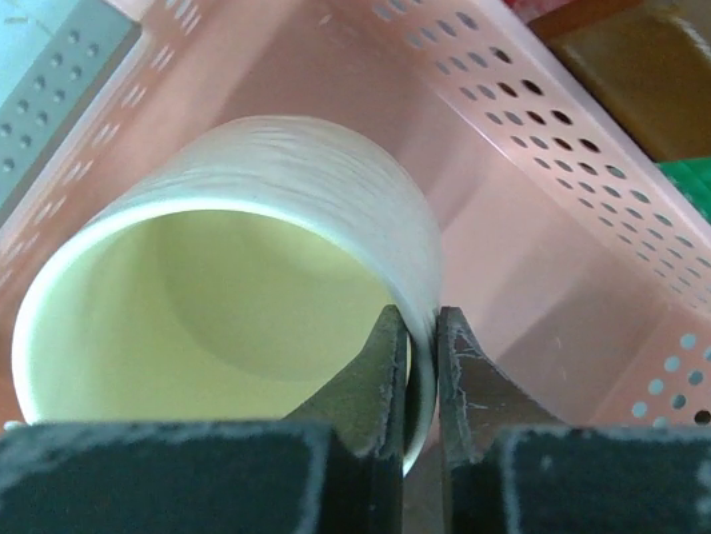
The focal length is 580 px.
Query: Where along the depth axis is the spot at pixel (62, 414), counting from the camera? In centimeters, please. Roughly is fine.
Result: ~14 centimeters
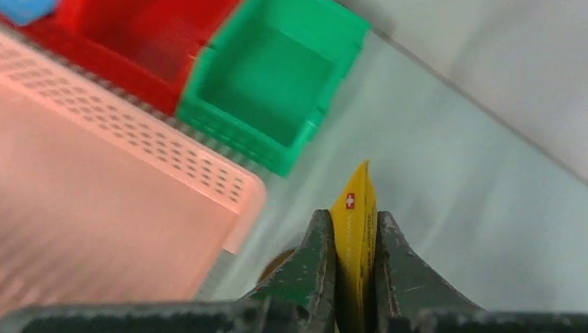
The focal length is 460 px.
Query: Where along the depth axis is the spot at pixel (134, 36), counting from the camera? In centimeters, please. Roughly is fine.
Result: ~51 centimeters
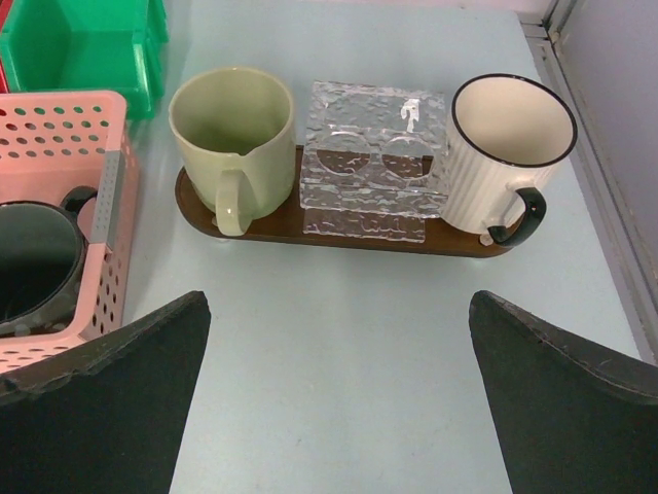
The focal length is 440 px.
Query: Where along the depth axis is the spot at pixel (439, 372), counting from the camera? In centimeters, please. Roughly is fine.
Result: ~33 centimeters
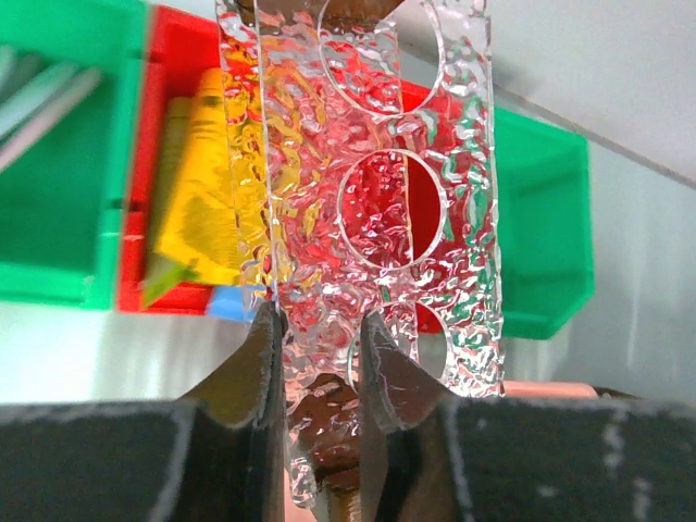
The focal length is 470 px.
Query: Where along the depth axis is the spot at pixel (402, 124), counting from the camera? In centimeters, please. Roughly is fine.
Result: ~14 centimeters
